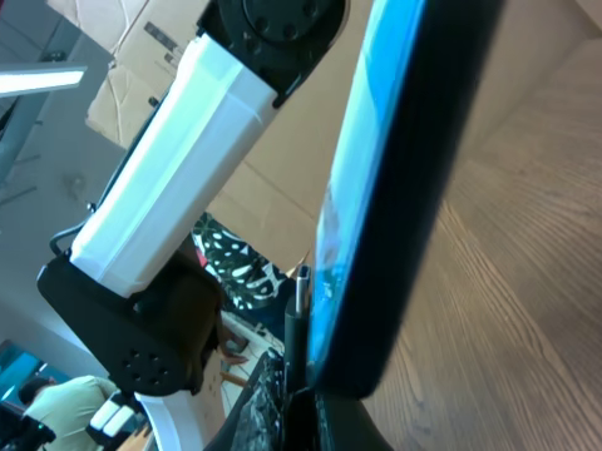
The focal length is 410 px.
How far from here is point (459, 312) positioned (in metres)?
0.537

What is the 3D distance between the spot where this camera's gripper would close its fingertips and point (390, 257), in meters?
0.059

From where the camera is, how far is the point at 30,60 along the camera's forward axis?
334.0 centimetres

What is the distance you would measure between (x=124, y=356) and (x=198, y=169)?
153 millimetres

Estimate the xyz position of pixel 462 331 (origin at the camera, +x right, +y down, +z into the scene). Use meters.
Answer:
(0.204, 0.134, 0.509)

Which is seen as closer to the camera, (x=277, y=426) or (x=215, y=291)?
(x=277, y=426)

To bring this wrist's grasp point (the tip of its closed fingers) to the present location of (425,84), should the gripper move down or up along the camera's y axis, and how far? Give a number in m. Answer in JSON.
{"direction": "up", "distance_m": 0.049}

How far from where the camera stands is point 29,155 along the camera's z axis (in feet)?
12.909

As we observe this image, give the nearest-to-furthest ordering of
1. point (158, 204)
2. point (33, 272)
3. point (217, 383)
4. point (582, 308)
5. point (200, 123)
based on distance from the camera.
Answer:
1. point (200, 123)
2. point (158, 204)
3. point (217, 383)
4. point (582, 308)
5. point (33, 272)

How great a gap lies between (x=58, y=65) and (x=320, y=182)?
3269 mm

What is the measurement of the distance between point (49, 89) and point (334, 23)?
3.824 meters

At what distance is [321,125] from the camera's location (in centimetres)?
83.7

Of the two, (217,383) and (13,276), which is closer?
(217,383)

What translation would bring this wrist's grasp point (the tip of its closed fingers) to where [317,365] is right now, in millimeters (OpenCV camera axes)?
(0, -16, -40)

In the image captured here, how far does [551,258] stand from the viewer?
1.509 feet

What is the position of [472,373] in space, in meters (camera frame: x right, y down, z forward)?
(0.192, 0.167, 0.450)

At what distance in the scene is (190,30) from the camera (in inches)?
33.19

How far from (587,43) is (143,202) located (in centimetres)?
84.2

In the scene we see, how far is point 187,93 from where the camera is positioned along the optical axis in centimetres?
22.7

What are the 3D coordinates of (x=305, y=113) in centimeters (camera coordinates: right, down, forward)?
(1.0, -22.9, 83.1)

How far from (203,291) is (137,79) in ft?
2.311

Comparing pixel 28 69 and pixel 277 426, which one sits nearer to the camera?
pixel 277 426

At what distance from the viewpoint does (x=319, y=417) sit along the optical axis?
65mm

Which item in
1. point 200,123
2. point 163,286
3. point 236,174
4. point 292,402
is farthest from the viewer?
point 236,174

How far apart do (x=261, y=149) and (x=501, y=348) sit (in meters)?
0.602

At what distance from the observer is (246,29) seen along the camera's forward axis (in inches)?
8.02

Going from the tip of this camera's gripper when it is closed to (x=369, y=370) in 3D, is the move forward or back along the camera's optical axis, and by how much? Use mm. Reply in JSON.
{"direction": "back", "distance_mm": 44}
